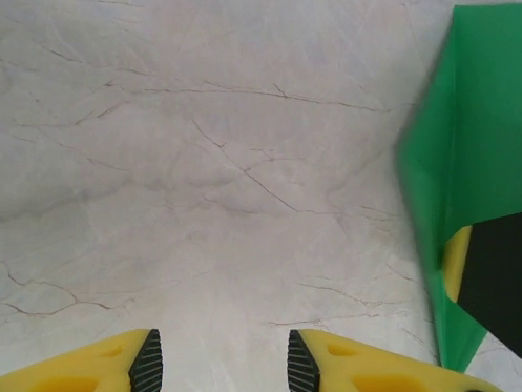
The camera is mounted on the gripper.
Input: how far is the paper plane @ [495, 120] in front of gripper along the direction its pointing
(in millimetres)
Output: 142
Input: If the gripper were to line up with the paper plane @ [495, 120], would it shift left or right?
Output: right
